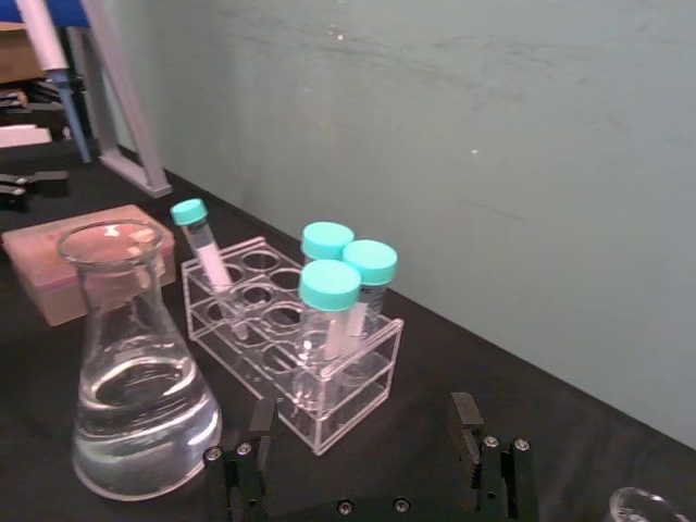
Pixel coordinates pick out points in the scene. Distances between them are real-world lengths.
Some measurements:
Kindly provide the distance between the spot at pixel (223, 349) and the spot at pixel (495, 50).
Roughly 58.0 centimeters

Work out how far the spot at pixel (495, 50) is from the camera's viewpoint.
Roughly 63.5 centimeters

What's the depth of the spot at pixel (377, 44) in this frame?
Roughly 75.7 centimeters

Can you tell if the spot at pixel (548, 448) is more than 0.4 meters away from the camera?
No

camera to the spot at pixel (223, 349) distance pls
Roughly 35.1 centimeters

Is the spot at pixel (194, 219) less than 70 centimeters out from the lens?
Yes

